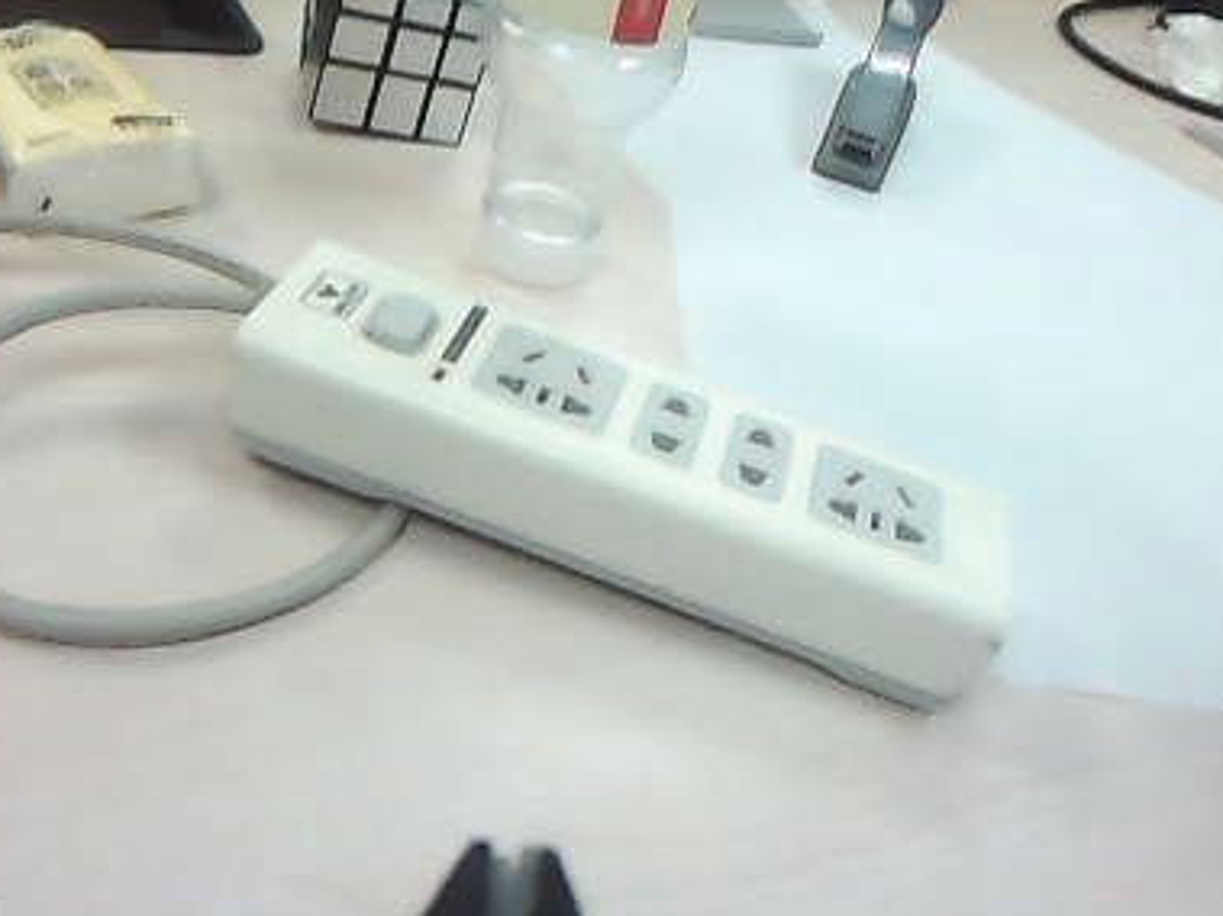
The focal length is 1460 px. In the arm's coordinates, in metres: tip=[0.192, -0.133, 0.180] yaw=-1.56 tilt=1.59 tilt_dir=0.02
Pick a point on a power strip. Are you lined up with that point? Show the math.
Power strip: at (621, 462)
Going straight down, the gripper lands: below the image
Offset right in the image ≈ 0.024 m
Offset up in the image ≈ 0.220 m
Image right, in the arm's axes = (cos(yaw), sin(yaw)) = (cos(-1.56), sin(-1.56)) = (0.011, -1.000)
Image up, in the arm's axes = (-sin(yaw), cos(yaw)) = (1.000, 0.011)
Move = offset right × image right + offset up × image up = 0.024 × (0.011, -1.000) + 0.220 × (1.000, 0.011) = (0.220, -0.022) m
Target = tip + move = (0.192, -0.133) + (0.220, -0.022) = (0.412, -0.155) m
Distance to move = √(0.220² + (-0.022)²) = 0.221 m
Lined up (within 0.02 m)? 0.221 ≥ 0.02, so no
